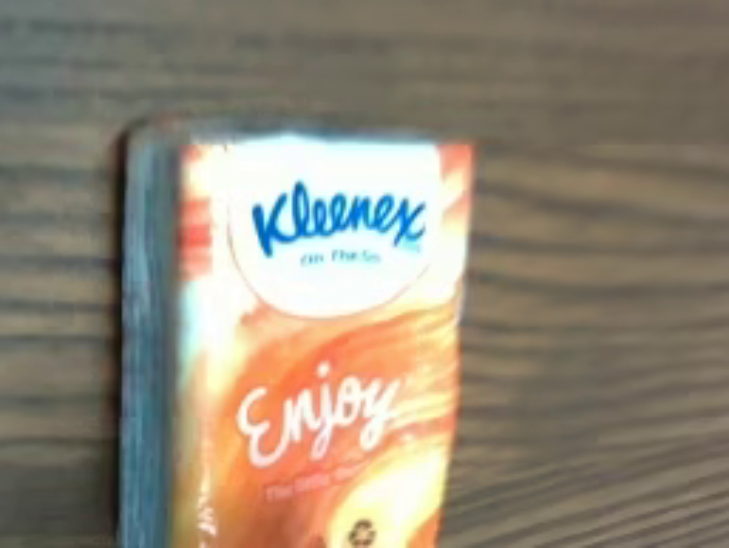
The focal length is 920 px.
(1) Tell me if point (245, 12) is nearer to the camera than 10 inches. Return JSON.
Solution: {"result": true}
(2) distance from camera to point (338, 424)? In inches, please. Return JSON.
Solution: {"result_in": 5.6}
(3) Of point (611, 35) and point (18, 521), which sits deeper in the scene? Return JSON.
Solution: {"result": "point (611, 35)"}
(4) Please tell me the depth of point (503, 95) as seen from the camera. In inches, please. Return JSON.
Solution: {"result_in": 7.3}
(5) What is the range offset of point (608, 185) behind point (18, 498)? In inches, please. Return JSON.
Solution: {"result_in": 2.7}
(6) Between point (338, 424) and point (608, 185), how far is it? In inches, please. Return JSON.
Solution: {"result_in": 3.8}
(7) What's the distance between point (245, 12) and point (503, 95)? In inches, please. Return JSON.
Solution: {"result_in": 2.3}
